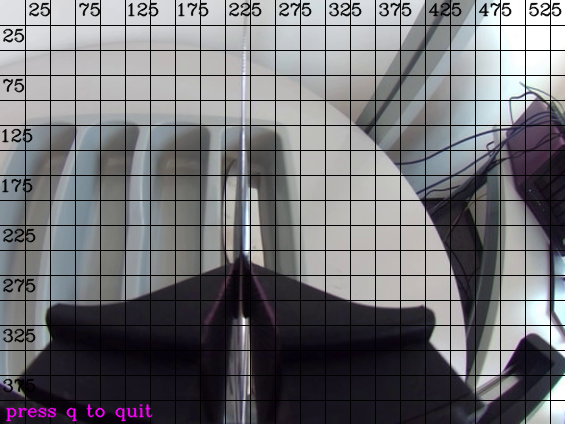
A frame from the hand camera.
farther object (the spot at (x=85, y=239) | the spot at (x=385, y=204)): the spot at (x=385, y=204)
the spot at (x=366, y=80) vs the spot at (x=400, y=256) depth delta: 0.285 metres
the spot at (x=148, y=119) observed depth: 0.210 metres
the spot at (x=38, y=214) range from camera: 0.189 metres
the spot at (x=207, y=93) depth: 0.325 metres
